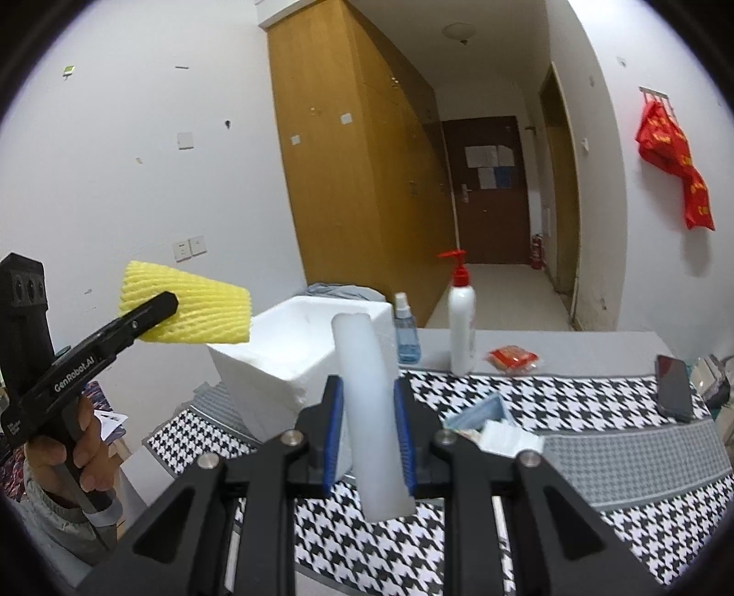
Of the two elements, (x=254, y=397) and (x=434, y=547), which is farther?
(x=254, y=397)

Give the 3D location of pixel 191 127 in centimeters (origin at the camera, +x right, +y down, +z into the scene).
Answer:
(-85.2, -89.2, 93.2)

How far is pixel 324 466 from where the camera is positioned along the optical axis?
7.0cm

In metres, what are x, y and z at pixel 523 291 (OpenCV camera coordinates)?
(1.617, -0.214, 2.595)

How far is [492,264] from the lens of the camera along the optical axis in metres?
3.58

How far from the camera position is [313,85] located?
122.6 cm

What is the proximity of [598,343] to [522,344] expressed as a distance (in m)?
0.17

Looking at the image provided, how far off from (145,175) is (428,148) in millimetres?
2480

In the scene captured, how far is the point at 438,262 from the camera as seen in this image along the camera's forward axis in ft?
8.76

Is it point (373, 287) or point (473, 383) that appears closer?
point (473, 383)

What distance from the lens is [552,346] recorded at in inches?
17.56

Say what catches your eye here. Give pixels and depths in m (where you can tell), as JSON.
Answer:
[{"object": "table", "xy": [619, 458]}, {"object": "black phone", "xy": [674, 385]}, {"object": "sleeve", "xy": [193, 311], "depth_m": 0.186}, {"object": "white foam tube", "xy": [367, 413], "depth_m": 0.118}, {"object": "white foam box", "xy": [293, 357]}, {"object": "pump bottle", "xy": [461, 330], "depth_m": 0.403}]

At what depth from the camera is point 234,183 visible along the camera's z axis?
1.24m

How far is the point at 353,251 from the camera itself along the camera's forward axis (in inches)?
63.05

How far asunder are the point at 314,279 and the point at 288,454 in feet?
5.86

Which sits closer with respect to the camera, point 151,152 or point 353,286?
point 151,152

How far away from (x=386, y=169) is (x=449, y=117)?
2543 millimetres

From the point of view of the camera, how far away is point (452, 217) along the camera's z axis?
3.51m
